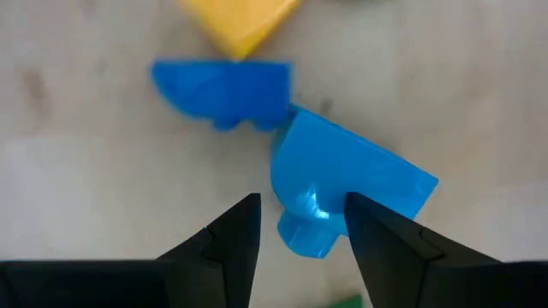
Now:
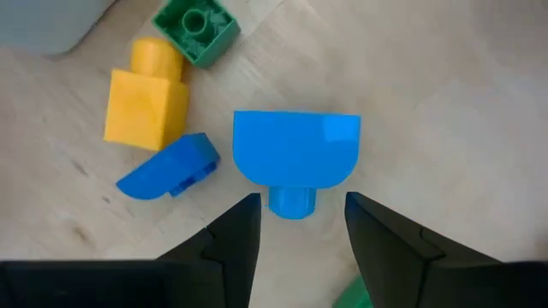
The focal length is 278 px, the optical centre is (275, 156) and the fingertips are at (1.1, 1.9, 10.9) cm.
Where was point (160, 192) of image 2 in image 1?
[206, 113]
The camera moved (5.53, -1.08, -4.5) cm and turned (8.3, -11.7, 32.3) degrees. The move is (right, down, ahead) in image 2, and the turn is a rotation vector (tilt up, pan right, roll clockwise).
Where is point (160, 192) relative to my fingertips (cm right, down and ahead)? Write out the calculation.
Match in image 1: (206, 113)
Lens distortion: small
Corrected for the turn = (206, 113) rotated by (-8.3, 11.7, -32.3) degrees = (261, 179)
Disparity in x = 261 - 160 = 101 px
Pixels from centre = 261 - 275 = -14 px
Depth = (focal length · move right - pixels from centre · move ahead) / disparity = (278 · 5.53 - (-14) · (-4.5)) / 101 = (1537.34 - 63) / 101 = 1474.34 / 101 = 14.6 cm
Right of the camera = (x - centre x) · depth / focal length = (160 - 275) · 14.6 / 278 = -6.0 cm
Down from the camera = (y - centre y) · depth / focal length = (192 - 156) · 14.6 / 278 = 1.9 cm
Offset = (right, down, depth) - fingertips = (-6.0, 1.9, 14.6) - (1.1, 1.9, 10.9) = (-7.1, 0.0, 3.7) cm
Is that point where the fingertips would close? no
